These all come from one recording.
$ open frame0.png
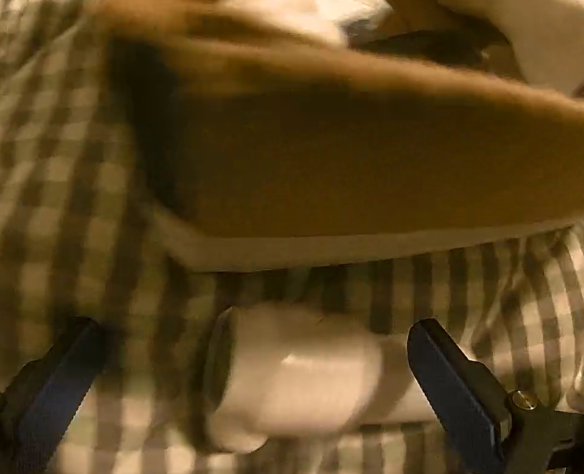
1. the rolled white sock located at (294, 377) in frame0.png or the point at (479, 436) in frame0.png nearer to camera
point at (479, 436) in frame0.png
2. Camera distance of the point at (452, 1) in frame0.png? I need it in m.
0.164
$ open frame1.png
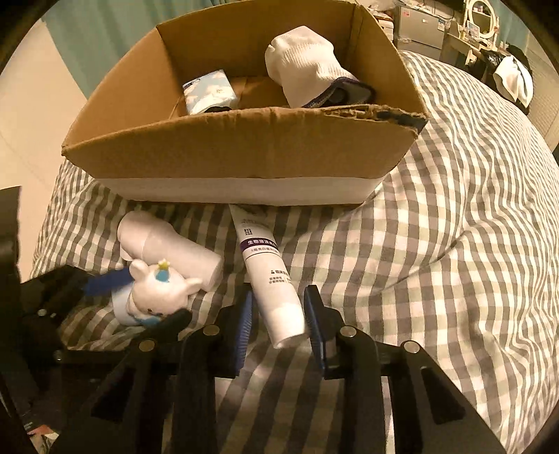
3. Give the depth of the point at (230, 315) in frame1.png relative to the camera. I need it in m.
0.084
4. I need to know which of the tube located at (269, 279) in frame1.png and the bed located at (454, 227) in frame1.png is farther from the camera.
bed
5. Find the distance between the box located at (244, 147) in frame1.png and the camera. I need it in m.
0.087
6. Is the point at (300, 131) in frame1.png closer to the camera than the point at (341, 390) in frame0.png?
Yes
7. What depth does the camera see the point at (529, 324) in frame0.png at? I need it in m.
0.144
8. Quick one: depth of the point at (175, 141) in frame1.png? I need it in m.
0.083
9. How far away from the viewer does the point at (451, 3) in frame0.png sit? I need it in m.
0.166
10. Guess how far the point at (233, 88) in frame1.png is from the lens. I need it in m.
0.207
